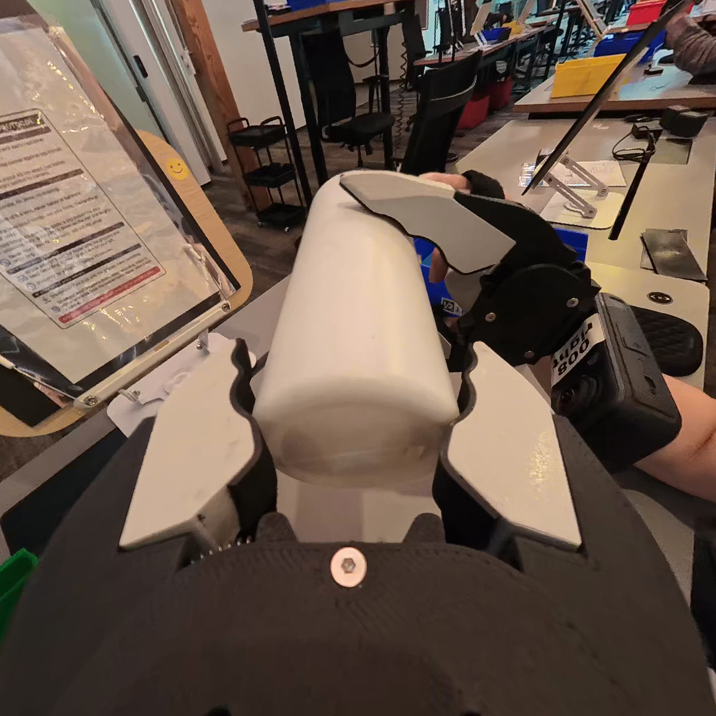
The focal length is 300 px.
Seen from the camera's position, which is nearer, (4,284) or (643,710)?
(643,710)

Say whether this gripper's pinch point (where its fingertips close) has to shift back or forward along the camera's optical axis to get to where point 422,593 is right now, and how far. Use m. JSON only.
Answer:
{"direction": "back", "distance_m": 0.097}

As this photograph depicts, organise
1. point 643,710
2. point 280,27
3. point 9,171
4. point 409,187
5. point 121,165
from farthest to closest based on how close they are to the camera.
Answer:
1. point 280,27
2. point 121,165
3. point 9,171
4. point 409,187
5. point 643,710

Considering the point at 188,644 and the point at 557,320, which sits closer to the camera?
the point at 188,644

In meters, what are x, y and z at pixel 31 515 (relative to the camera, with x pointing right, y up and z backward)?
(-0.440, -0.212, -0.404)

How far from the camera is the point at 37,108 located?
0.294 metres

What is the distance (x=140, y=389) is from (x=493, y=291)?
0.590 meters

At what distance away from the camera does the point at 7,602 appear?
277 mm

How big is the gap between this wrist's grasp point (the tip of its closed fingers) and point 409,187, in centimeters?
7.6

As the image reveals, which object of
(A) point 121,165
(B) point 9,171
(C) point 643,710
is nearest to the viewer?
(C) point 643,710

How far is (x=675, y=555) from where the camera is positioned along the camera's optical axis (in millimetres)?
294

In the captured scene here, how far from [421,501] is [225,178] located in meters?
4.711

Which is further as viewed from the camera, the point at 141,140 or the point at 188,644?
the point at 141,140

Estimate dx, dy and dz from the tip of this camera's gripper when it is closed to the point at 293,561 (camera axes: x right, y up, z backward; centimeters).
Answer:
(-1.0, -4.2, 9.4)

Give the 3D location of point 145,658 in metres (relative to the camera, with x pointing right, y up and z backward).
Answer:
(-0.028, -0.040, -0.040)

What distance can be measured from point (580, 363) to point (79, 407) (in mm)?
473

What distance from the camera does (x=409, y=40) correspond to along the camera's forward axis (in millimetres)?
3567

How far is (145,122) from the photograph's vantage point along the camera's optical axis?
3220mm

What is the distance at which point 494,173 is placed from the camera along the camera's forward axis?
3.564 feet

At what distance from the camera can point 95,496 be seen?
6.3 cm

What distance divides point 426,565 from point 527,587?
16 millimetres

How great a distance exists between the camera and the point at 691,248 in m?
0.653

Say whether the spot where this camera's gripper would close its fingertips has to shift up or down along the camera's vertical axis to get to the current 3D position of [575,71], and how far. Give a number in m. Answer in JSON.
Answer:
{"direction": "up", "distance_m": 1.273}

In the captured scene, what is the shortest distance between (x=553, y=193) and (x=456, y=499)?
45.31 inches

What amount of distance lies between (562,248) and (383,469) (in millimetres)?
141

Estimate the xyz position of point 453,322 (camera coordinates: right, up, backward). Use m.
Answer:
(0.068, 0.026, -0.214)

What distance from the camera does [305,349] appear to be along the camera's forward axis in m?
0.091
